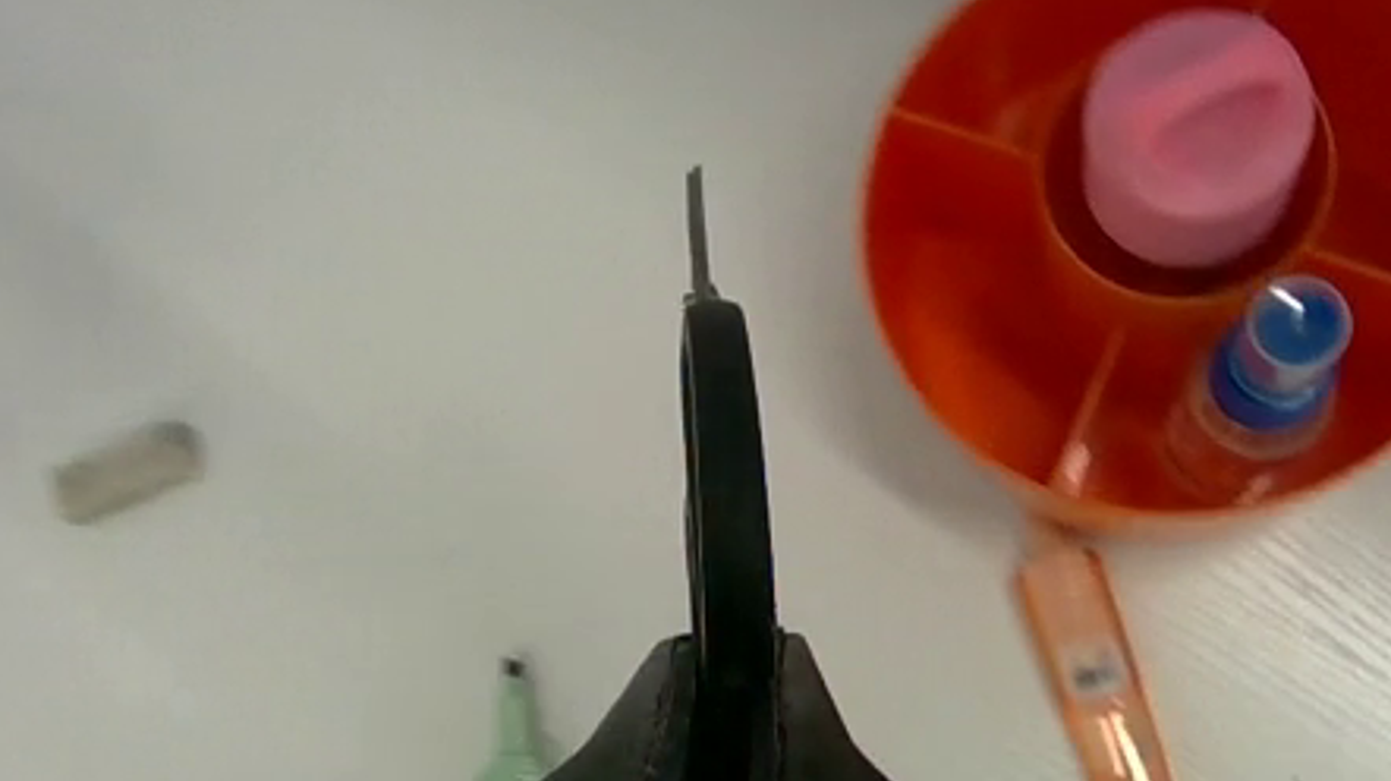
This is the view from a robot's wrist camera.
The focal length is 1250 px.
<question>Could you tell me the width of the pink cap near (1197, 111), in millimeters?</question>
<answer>41mm</answer>
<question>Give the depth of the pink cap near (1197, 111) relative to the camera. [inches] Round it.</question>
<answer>9in</answer>
